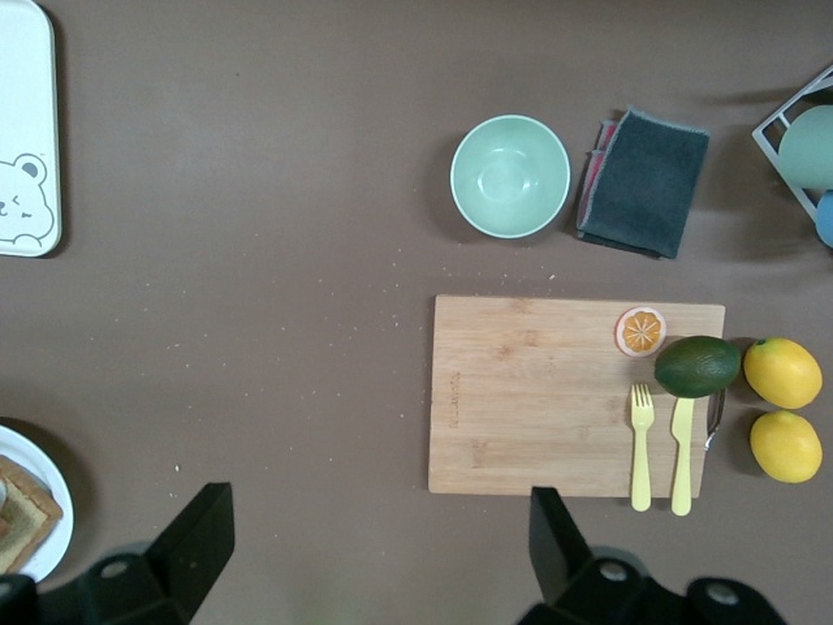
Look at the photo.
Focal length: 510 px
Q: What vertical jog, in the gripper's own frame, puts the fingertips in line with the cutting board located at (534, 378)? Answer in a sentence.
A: The gripper's vertical error to the cutting board located at (534, 378), expressed in its own frame, is 61 millimetres down.
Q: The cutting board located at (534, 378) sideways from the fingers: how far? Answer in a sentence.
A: The left/right gap between the gripper fingers and the cutting board located at (534, 378) measures 146 millimetres right.
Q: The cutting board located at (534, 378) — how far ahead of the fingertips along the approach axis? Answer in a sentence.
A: Projected onto the approach axis, the distance from the fingertips to the cutting board located at (534, 378) comes to 407 millimetres.
